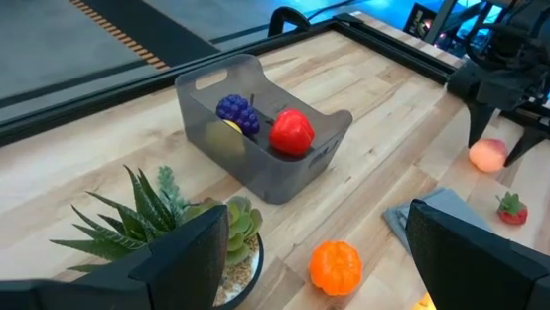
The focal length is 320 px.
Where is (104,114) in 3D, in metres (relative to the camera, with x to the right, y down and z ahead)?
(-0.236, -0.056, 0.453)

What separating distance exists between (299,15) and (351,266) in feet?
1.974

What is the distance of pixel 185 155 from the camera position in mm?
420

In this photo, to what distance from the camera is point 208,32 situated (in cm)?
268.2

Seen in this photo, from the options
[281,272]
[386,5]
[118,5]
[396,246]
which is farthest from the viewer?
[386,5]

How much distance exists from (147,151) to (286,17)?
48.7 centimetres

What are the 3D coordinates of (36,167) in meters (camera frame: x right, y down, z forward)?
(-0.273, 0.014, 0.374)

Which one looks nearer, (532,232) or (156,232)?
(156,232)

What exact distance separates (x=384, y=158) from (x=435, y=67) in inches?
13.98

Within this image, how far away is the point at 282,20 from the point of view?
749mm

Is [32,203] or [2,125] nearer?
[32,203]

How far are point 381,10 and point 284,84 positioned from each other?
11.326 feet

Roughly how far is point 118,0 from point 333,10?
2090 mm

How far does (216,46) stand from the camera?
2.533 m

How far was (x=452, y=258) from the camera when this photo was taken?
0.078m

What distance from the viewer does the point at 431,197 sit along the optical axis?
0.411m

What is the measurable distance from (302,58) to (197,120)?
348mm

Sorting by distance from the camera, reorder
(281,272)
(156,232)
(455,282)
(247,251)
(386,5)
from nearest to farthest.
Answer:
(455,282) → (156,232) → (247,251) → (281,272) → (386,5)

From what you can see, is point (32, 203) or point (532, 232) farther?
point (532, 232)

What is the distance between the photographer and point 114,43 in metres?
2.342

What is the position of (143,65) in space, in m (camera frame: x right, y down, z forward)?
(-0.884, -0.604, 2.200)

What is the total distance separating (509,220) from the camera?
0.410 metres

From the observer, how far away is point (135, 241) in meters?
0.212
